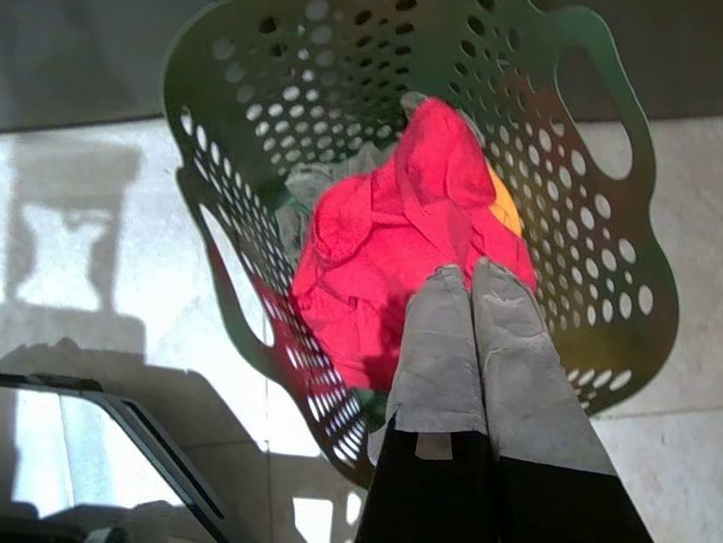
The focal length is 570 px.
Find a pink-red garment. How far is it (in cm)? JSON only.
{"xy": [402, 220], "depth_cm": 48.8}
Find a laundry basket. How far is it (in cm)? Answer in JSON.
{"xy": [299, 57], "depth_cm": 49.7}
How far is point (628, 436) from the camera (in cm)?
72.5
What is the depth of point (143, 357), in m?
0.668
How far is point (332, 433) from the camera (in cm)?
42.6
